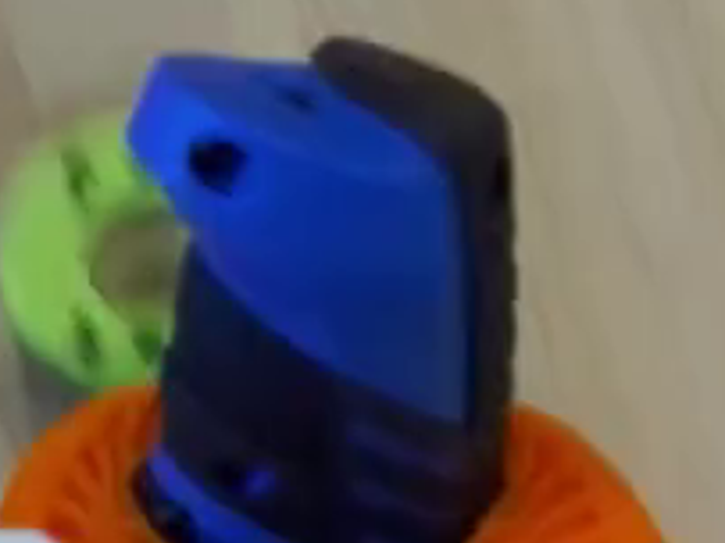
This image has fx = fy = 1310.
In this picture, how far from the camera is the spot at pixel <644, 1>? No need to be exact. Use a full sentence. As far as I can tell, the spot at pixel <644, 1> is 49 centimetres from the camera.
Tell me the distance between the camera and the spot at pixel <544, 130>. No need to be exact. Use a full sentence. The depth of the spot at pixel <544, 130> is 47 centimetres.
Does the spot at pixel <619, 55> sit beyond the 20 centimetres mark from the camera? yep
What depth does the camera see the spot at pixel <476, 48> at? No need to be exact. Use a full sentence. The camera sees the spot at pixel <476, 48> at a depth of 47 centimetres.
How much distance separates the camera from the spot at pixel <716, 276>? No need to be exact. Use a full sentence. The z-distance from the camera to the spot at pixel <716, 276> is 49 centimetres.
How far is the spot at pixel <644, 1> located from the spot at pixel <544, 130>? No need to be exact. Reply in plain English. Straight-line distance, the spot at pixel <644, 1> to the spot at pixel <544, 130>: 6 centimetres.
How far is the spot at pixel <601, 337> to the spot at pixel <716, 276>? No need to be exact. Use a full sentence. The estimated distance from the spot at pixel <716, 276> to the spot at pixel <601, 337> is 5 centimetres.
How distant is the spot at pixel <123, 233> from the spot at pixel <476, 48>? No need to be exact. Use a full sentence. The distance from the spot at pixel <476, 48> to the spot at pixel <123, 233> is 14 centimetres.
